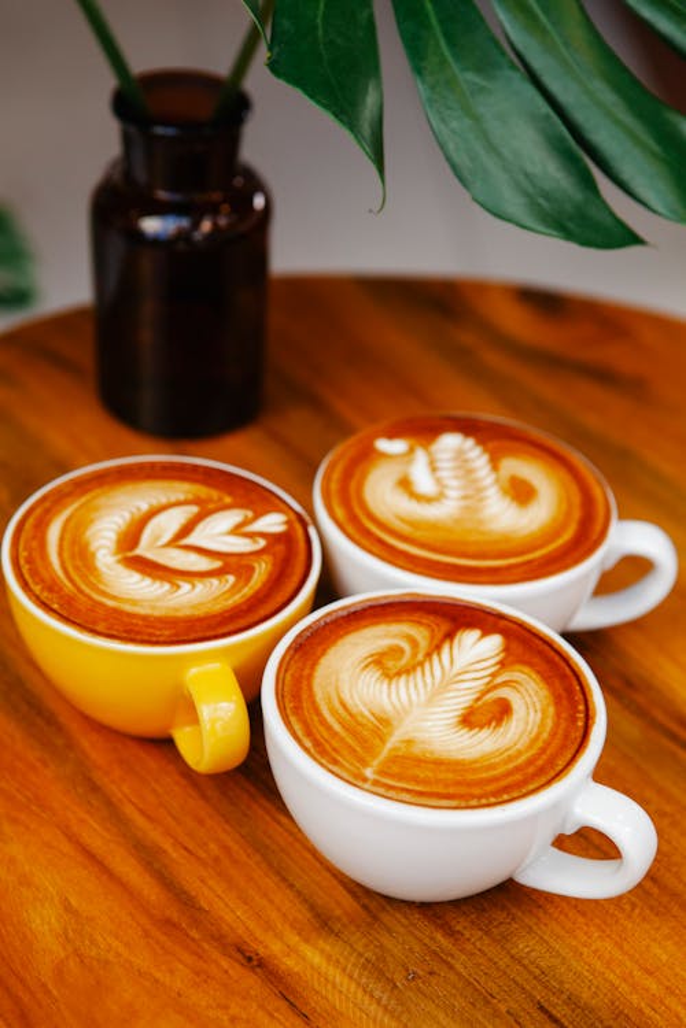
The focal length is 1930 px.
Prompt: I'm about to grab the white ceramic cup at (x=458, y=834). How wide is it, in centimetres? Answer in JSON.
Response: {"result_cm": 12.4}

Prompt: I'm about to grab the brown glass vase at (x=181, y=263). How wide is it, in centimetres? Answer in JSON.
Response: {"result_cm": 7.5}

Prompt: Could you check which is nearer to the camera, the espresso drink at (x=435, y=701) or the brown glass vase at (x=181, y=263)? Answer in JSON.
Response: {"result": "espresso drink"}

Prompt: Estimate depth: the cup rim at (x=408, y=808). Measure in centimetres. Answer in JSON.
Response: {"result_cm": 60.2}

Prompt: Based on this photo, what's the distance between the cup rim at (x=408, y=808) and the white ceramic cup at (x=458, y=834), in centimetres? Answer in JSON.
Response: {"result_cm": 1.8}

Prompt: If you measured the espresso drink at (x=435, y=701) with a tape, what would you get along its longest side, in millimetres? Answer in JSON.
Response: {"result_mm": 106}

